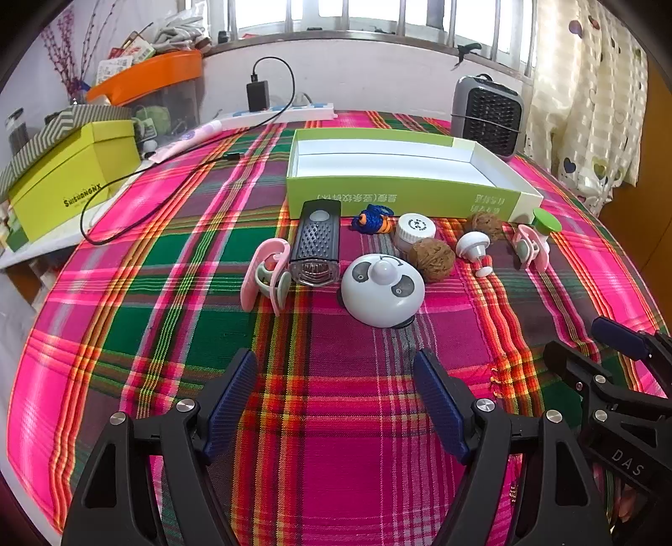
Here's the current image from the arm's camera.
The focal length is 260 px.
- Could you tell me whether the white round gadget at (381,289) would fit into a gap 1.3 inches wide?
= nope
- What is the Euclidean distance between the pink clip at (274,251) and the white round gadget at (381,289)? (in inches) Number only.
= 2.7
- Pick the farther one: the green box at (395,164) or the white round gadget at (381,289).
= green box
